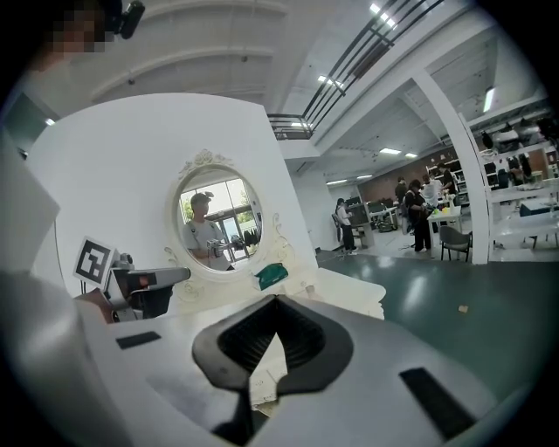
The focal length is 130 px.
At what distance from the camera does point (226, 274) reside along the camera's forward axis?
0.599 metres

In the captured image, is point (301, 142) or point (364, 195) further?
point (364, 195)

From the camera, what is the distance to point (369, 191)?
448.2cm

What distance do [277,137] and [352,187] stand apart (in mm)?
3862

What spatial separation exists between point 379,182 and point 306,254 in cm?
531.6

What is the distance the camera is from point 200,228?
60.3cm

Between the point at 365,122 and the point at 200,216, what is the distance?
2671 mm

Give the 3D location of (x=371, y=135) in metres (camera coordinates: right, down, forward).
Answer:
(2.121, -2.092, 2.326)

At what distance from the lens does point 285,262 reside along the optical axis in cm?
68.6

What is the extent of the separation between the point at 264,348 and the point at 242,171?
28.05 inches

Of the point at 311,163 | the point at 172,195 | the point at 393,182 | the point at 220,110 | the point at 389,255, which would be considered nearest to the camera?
the point at 172,195

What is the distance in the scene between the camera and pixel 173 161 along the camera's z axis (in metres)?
0.534

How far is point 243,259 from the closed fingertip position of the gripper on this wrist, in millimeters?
582

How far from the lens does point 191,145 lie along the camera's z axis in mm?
574

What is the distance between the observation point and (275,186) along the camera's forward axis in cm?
74.1

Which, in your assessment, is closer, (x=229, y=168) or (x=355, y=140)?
(x=229, y=168)

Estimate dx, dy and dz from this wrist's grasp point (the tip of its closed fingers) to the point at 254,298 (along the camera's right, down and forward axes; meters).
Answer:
(-0.120, 0.311, 0.507)

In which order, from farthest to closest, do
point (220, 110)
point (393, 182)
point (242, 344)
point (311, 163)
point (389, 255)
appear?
point (393, 182)
point (311, 163)
point (389, 255)
point (220, 110)
point (242, 344)

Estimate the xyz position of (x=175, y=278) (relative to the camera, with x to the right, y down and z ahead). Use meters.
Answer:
(-0.162, 0.081, 0.168)

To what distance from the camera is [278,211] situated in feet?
2.367

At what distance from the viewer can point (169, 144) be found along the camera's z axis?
526 mm

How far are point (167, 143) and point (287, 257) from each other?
3.030 feet

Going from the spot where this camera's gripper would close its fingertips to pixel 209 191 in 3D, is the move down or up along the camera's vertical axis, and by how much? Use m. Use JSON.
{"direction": "up", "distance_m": 0.234}

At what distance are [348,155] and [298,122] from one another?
157.6cm

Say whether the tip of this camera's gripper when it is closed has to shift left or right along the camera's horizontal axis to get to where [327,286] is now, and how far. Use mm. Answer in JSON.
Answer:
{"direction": "right", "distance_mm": 229}

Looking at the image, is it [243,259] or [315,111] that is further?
[315,111]

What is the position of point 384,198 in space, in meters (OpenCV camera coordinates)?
(3.849, -1.013, 4.041)
